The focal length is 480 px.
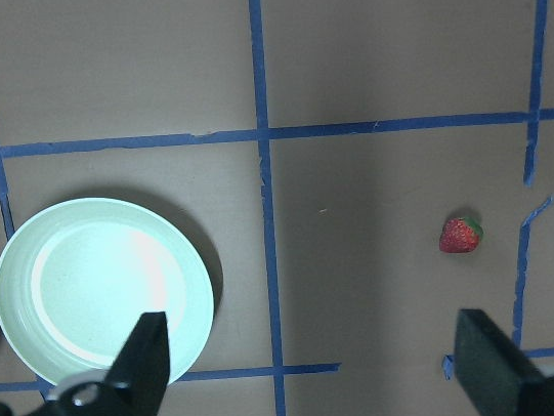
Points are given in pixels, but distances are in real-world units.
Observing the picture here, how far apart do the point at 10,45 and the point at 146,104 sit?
0.395 ft

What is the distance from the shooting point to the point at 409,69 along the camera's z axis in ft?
1.34

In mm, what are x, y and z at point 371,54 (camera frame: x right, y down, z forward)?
(79, -129, 404)

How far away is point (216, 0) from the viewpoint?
0.39 m

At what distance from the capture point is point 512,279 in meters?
0.46

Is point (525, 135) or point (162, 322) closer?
point (162, 322)

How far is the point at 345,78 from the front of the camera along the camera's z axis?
0.41 metres

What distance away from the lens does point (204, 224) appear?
439 mm

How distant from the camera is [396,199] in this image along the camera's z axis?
0.44 m

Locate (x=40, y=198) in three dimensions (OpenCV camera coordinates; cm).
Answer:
(-21.3, -0.9, 43.0)

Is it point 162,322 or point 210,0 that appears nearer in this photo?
point 162,322

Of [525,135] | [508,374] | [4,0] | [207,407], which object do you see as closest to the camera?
[508,374]

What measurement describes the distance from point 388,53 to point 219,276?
0.25 metres

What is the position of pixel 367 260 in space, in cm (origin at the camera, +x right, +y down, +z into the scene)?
(8.5, 5.0, 45.0)

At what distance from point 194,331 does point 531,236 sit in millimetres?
328

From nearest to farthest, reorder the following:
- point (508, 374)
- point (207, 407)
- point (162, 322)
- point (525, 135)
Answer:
point (508, 374), point (162, 322), point (525, 135), point (207, 407)

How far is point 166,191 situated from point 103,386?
1.104 ft

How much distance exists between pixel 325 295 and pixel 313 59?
0.22 metres

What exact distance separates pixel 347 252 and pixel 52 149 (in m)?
0.28

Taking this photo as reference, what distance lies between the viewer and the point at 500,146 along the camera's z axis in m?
0.42

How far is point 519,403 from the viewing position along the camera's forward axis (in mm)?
108

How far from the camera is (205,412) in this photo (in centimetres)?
48.9

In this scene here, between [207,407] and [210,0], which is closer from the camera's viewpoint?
[210,0]
